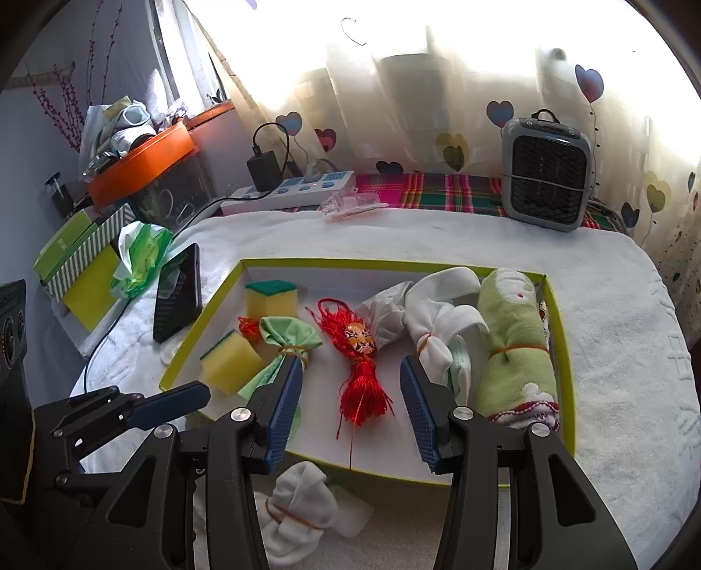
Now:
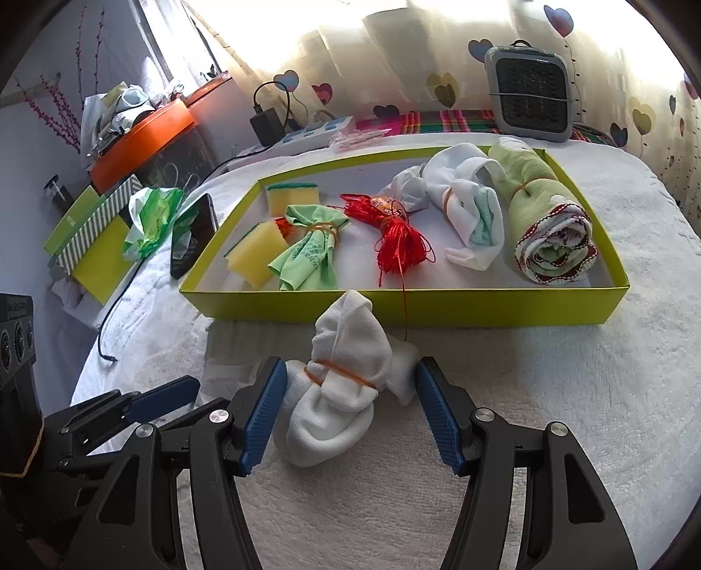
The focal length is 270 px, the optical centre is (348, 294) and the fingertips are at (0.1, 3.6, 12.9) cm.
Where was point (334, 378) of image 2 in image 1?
[289, 522]
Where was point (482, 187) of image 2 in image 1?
[457, 356]
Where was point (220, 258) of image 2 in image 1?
[196, 357]
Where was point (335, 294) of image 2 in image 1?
[295, 456]
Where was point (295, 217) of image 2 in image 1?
[269, 333]
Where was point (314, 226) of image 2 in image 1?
[286, 348]
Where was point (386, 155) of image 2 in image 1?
[372, 263]
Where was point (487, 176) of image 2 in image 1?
[469, 335]
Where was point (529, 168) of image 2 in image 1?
[517, 331]
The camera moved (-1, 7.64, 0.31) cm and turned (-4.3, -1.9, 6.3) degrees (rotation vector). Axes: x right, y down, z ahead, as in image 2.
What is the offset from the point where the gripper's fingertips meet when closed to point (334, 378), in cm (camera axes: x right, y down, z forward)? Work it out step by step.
In image 1: (289, 522)
Lens distortion: too large to triangulate
Depth ≈ 10.5 cm
Right of the camera = (x - centre x) × depth / focal length = (334 - 348) × 10.5 / 270 = -0.5 cm
Down from the camera = (y - centre y) × depth / focal length = (378 - 294) × 10.5 / 270 = 3.3 cm
From the fingertips = (right, down, depth) - fingertips = (-0.5, 3.3, 10.5) - (0.1, 3.6, 12.9) = (-0.6, -0.3, -2.4) cm
Between the fingers? yes
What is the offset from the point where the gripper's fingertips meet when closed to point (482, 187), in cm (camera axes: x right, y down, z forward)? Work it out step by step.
In image 1: (457, 356)
Lens distortion: too large to triangulate
Depth ≈ 12.8 cm
Right of the camera ≈ 7.5 cm
Down from the camera ≈ -6.0 cm
From the fingertips = (right, down, depth) - fingertips = (7.5, -6.0, 12.8) - (0.1, 3.6, 12.9) = (7.4, -9.6, -0.1) cm
Between the fingers? no
